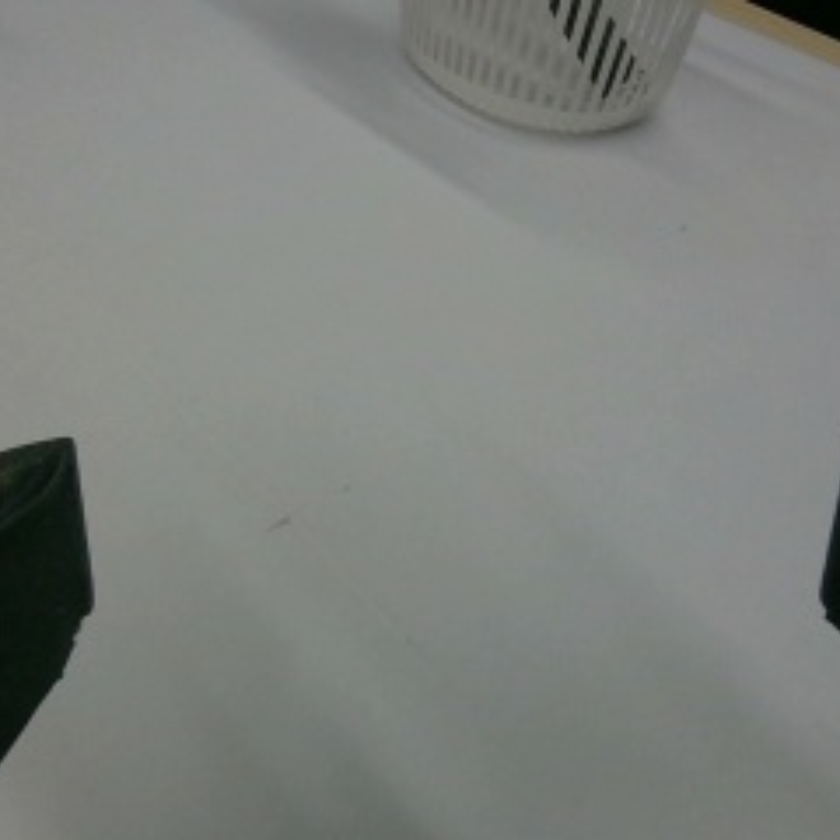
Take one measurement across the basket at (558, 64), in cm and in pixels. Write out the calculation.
Real size: about 10.7 cm
Edges: (418, 66), (677, 66)
Apparent size = 677 - 418 = 259 px
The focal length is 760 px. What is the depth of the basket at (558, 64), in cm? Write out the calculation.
Distance = focal length * real size / apparent size = 760 * 10.7 / 259 = 31.4 cm
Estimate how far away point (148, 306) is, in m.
0.23
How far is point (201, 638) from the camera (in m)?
0.17
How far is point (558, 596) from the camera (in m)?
0.18
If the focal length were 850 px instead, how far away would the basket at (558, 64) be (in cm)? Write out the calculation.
Distance = focal length * real size / apparent size = 850 * 10.7 / 259 = 35.1 cm
